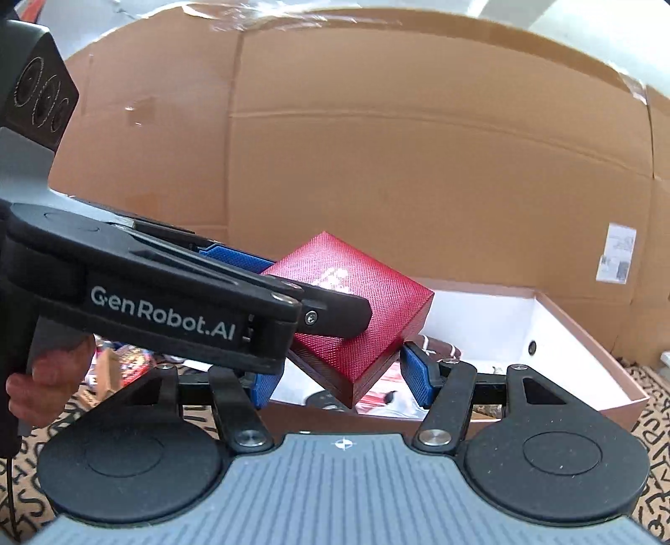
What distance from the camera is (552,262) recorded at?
1.222 ft

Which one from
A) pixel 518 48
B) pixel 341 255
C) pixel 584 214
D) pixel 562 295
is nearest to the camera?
pixel 341 255

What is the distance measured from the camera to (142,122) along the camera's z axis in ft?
1.25

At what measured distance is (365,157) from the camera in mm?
368

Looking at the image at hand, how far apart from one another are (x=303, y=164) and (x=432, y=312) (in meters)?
0.26

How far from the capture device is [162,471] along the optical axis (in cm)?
4.2

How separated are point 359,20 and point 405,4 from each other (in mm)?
71

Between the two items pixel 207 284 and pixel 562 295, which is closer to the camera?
pixel 207 284

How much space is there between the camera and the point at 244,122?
1.227 ft

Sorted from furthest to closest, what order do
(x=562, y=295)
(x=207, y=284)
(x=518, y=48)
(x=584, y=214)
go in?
(x=562, y=295) > (x=584, y=214) > (x=518, y=48) > (x=207, y=284)

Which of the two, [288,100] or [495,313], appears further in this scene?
[495,313]

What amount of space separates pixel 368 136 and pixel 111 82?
18.67 inches

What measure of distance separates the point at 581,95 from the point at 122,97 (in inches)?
28.42

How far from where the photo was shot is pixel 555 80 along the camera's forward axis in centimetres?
30.1

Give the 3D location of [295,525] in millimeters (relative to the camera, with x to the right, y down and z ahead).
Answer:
(-7, 38, 35)

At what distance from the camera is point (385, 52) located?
0.33m

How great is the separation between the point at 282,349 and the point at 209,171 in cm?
39.6

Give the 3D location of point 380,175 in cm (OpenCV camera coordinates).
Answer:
(4.5, -11.7, 37.2)

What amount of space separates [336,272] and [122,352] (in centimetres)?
38.0

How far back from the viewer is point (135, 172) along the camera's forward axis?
1.332ft

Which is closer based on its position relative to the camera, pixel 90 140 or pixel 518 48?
pixel 518 48

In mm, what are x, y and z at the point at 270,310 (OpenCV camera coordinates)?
(-19, 10, 79)

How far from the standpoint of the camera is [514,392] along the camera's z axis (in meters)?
0.07
